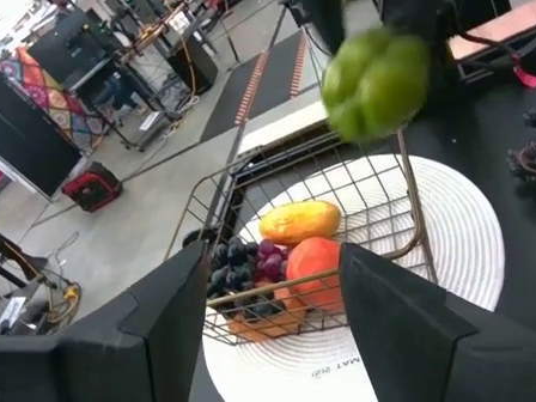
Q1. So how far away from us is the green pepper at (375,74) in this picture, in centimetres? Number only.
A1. 21

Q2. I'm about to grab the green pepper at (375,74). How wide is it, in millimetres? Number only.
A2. 57

